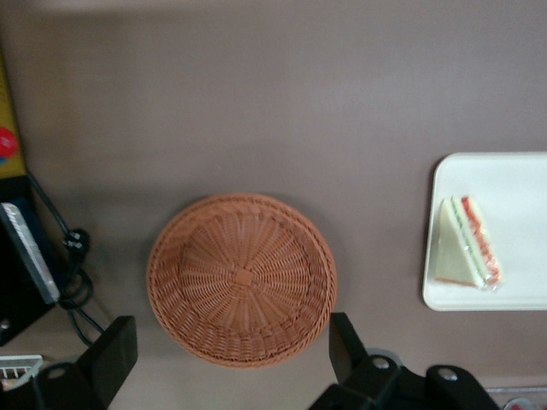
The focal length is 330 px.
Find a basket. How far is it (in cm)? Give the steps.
Position in the image: (242, 273)
Edges: (147, 280), (336, 280)
Span in pixels = 336 - 147 = 189 px
Actual span ≈ 29.0 cm
Depth = focal length · actual span / span in pixels = 330 · 29.0 / 189 = 50.6 cm
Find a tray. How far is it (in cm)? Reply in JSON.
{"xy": [506, 184], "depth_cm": 52.4}
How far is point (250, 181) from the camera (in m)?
0.527
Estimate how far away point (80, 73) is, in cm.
49.2
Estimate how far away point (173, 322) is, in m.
0.536
